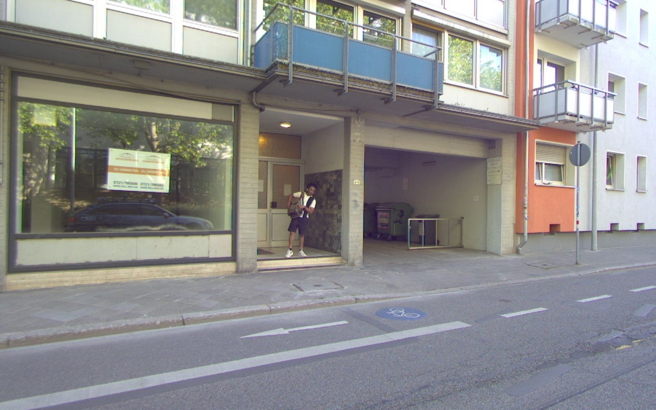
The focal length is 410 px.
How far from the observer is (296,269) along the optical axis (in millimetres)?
8564

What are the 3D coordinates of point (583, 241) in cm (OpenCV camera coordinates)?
(903, 125, 1390)

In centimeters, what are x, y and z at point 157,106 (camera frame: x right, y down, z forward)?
(-312, -175, 762)

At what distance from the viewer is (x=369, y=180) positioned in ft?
60.3

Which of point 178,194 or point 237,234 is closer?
point 237,234

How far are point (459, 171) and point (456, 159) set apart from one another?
17.0 inches

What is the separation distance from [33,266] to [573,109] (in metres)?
13.3

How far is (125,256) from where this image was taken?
24.4 ft

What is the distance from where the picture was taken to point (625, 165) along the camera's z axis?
14.9m

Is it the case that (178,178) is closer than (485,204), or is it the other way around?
(485,204)

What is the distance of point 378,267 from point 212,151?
4702mm

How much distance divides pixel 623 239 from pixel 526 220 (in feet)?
20.0

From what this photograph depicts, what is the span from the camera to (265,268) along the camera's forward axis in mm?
8549

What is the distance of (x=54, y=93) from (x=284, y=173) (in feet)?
18.4

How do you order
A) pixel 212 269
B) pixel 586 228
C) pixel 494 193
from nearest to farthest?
pixel 212 269
pixel 494 193
pixel 586 228

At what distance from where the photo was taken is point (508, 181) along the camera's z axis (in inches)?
473

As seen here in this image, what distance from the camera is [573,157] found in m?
10.7

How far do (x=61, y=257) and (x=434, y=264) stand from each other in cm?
747

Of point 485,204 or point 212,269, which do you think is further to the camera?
point 485,204

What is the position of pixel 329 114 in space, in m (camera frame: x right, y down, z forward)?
(0.04, -2.04, 9.52)

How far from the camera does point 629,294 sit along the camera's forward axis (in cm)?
699

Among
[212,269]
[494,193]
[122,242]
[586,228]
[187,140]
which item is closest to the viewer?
[122,242]

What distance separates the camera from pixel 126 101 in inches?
290
